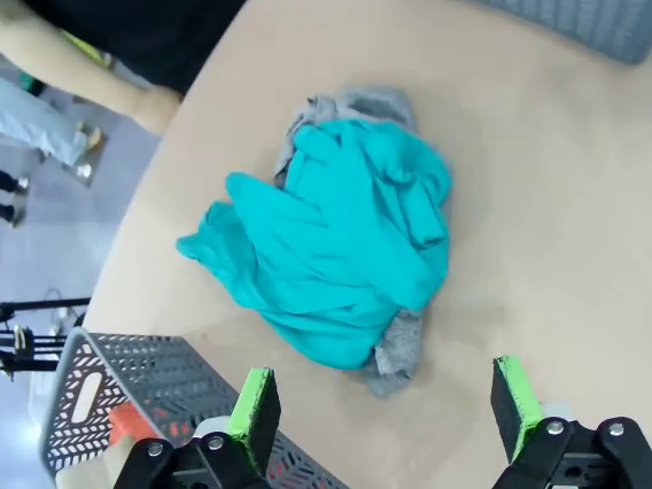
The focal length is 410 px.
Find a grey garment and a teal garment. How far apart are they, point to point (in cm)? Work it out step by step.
Grey garment: pixel (396, 349), depth ≈ 30.7 cm
Teal garment: pixel (334, 237), depth ≈ 29.0 cm
Offset across the image ≈ 9.7 cm
Depth offset = 30.7 - 29.0 = 1.7 cm
Straight-line distance = sqrt(offset across the image^2 + depth offset^2) = sqrt(9.7^2 + 1.7^2) = 9.8 cm
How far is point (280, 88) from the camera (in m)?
0.398
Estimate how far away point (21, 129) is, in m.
1.270
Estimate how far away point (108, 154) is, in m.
1.706
